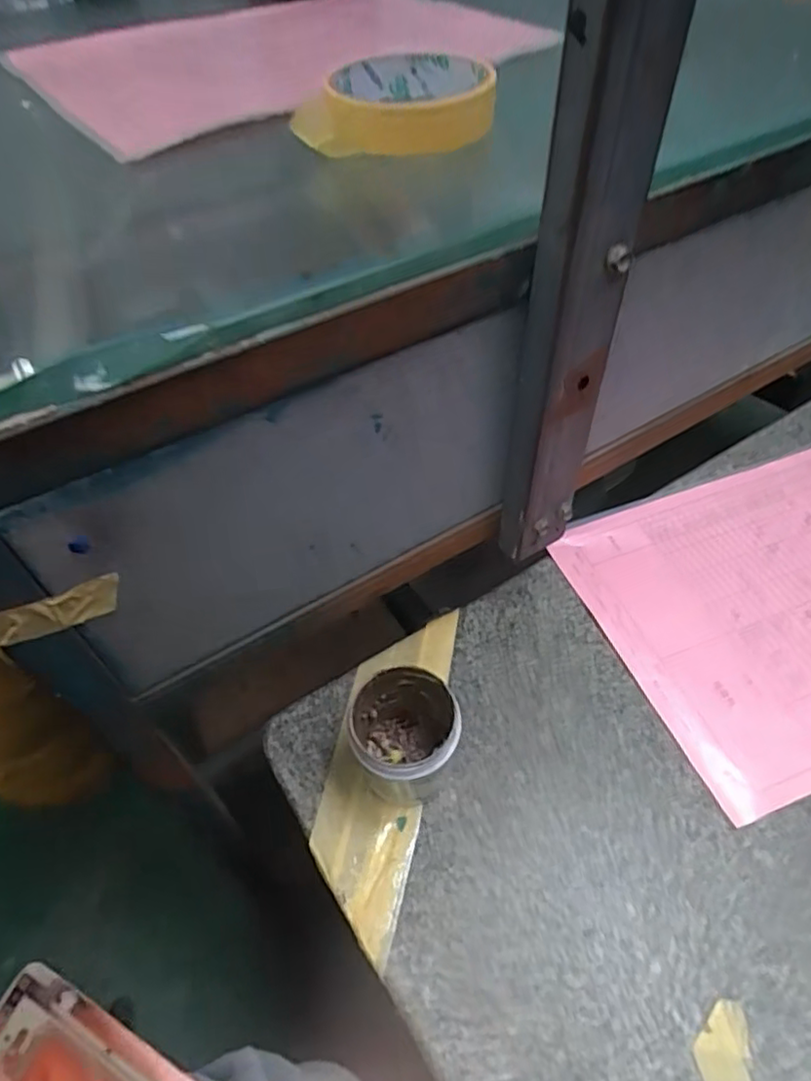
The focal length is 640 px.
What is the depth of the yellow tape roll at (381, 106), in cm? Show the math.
Edges: (294, 111), (495, 104)
Real size: about 10.1 cm
Size in pixels = sqrt((495 - 294)^2 + (111 - 104)^2) = 201 px
Depth = focal length * real size / size in pixels = 640 * 10.1 / 201 = 32.2 cm
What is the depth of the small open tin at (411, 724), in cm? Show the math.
Edges: (400, 666), (400, 784)
Real size: about 6.3 cm
Size in pixels = 784 - 666 = 118 px
Depth = focal length * real size / size in pixels = 640 * 6.3 / 118 = 34.2 cm
